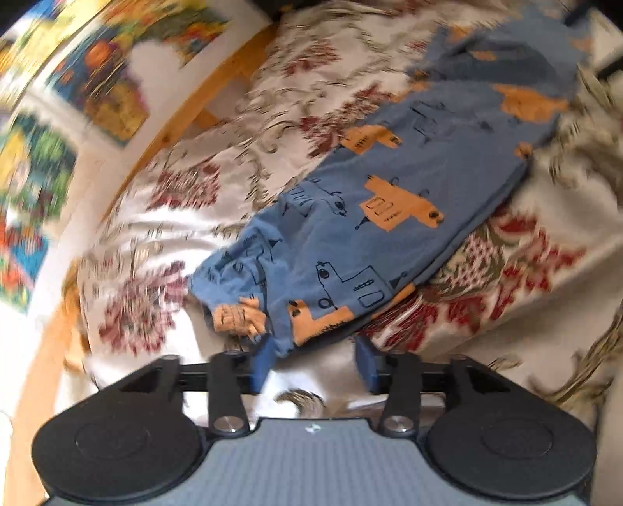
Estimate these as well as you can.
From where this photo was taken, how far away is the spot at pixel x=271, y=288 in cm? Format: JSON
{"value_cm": 22.7}
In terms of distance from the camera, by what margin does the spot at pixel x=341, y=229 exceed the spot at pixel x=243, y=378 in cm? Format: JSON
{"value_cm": 15.2}
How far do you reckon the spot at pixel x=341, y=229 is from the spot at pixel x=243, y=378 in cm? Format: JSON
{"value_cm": 17.3}
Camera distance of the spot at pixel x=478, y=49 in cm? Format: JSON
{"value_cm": 21.0}
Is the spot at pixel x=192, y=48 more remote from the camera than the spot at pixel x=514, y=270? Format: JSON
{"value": true}
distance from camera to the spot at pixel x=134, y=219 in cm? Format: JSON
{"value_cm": 42.2}
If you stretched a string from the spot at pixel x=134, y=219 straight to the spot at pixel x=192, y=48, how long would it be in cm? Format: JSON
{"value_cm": 61.6}
